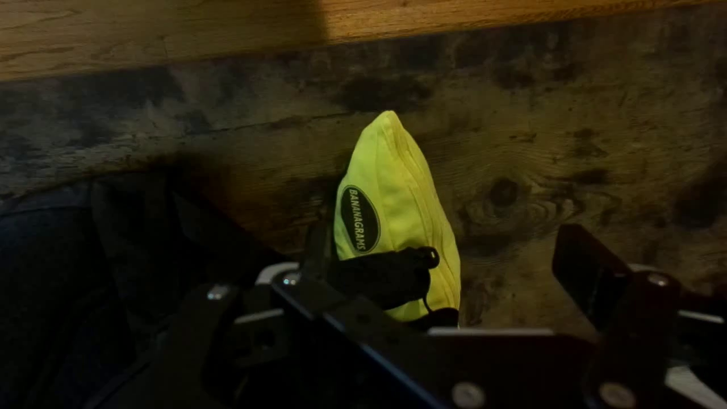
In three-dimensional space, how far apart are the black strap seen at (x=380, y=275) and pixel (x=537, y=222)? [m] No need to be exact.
0.17 m

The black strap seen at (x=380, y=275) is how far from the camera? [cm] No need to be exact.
27 cm

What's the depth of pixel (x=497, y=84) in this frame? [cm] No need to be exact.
32 cm

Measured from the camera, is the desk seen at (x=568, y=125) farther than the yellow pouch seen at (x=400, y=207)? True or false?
true

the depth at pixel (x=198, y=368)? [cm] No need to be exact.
8 cm

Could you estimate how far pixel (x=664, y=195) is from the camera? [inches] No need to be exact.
15 in

